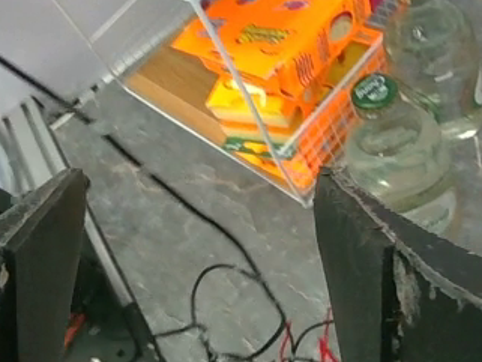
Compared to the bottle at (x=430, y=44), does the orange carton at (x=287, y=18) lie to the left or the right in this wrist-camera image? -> Left.
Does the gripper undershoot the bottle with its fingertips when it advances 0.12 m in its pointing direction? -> Yes.
